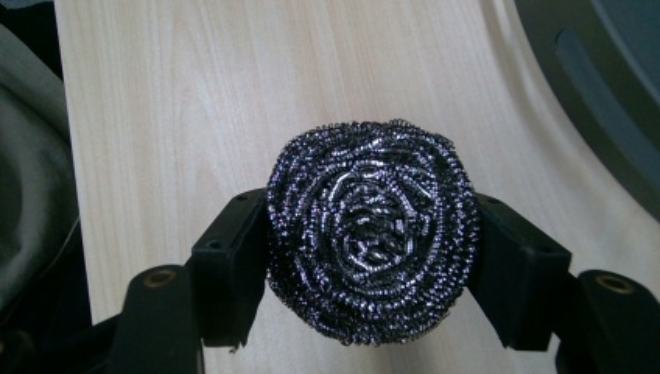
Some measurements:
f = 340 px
sensor-to-table at <157, 117> distance (inches) ... 7
more distant: the spot at <36, 19> or the spot at <371, 290> ... spot at <36, 19>
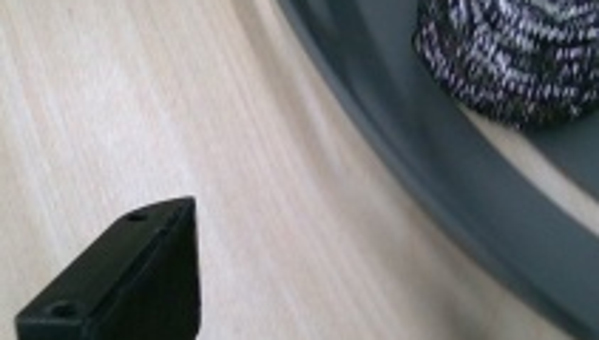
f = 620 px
sensor-to-spot at <279, 253> distance (inches) ... 7
